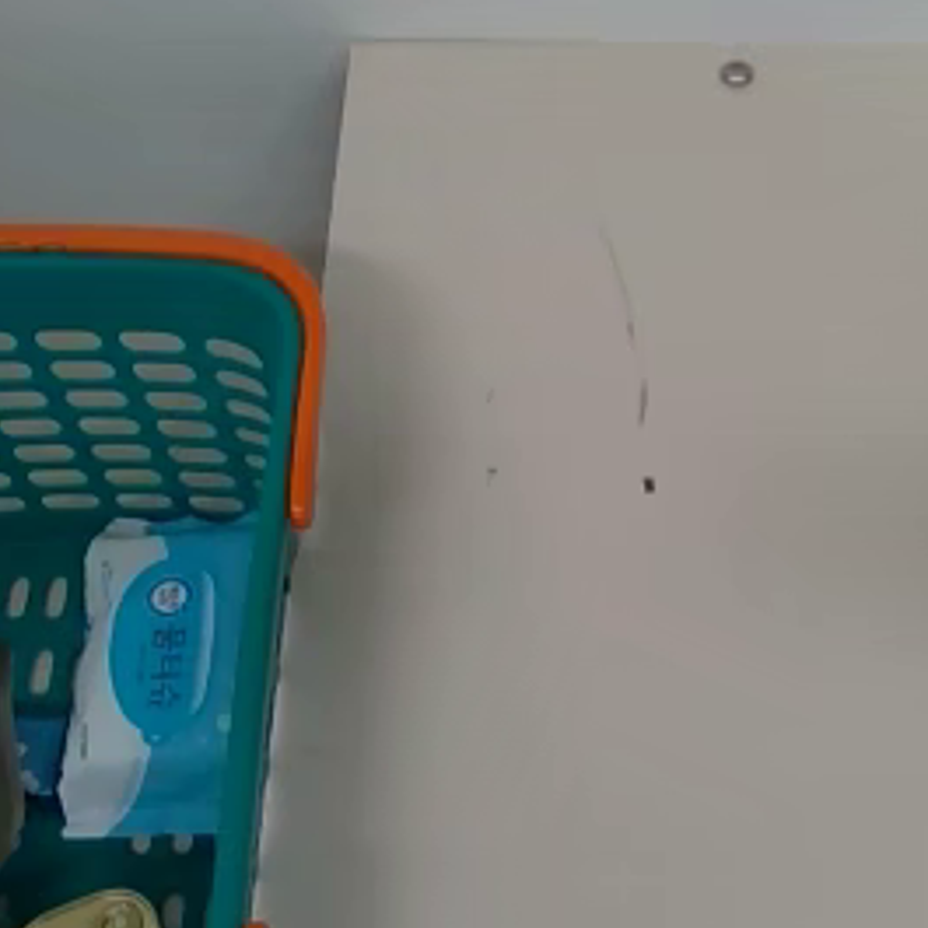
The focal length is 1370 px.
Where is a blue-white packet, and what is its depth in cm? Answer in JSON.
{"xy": [166, 583], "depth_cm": 58.1}
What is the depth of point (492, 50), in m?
0.602
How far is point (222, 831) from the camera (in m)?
0.383
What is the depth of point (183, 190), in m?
0.687
